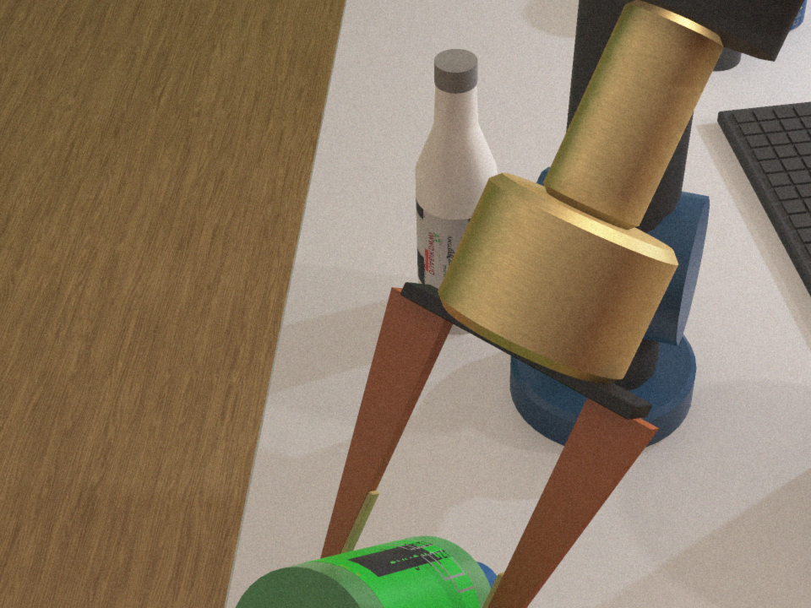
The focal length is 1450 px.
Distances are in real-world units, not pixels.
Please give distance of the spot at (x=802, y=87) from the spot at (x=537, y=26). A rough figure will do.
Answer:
0.3m
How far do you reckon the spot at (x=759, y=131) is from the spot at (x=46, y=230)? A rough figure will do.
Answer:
1.8m
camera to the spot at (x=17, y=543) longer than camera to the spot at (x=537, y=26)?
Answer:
yes
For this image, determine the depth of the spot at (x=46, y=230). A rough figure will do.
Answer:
2.7m
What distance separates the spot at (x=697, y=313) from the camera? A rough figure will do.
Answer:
1.1m
